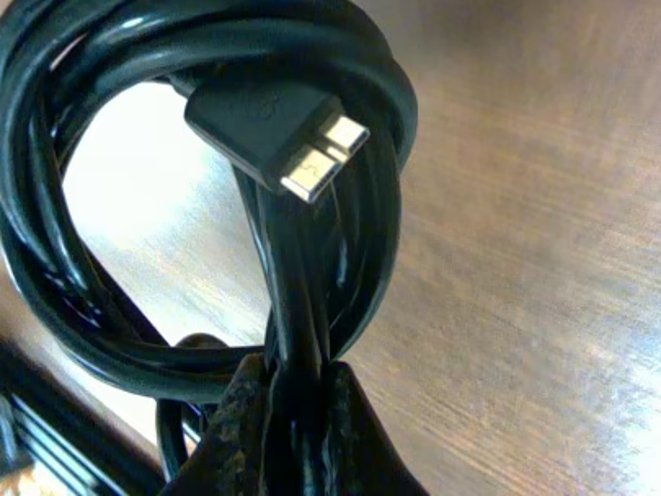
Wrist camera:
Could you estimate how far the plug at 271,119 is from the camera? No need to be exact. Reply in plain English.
It's roughly 8 cm from the lens.
